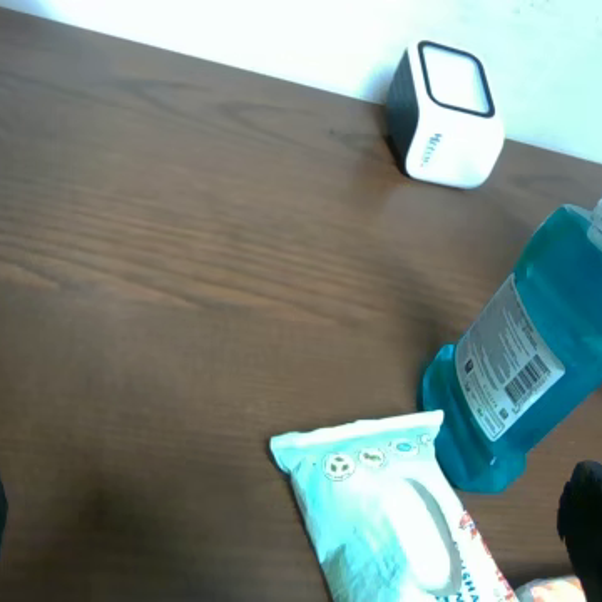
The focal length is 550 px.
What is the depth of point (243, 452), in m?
0.251
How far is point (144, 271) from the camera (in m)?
0.312
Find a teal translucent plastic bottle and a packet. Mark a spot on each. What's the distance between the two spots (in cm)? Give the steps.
Teal translucent plastic bottle: pixel (577, 311), depth ≈ 21.1 cm
Packet: pixel (398, 544), depth ≈ 20.5 cm
Gap in the image plane ≈ 11.3 cm
Depth gap = 21.1 - 20.5 = 0.6 cm
Straight-line distance = sqrt(gap in the image plane^2 + depth gap^2) = sqrt(11.3^2 + 0.6^2) = 11.3 cm
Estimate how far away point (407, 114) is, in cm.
48.6
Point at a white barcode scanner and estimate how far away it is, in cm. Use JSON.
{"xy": [447, 127], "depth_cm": 45.8}
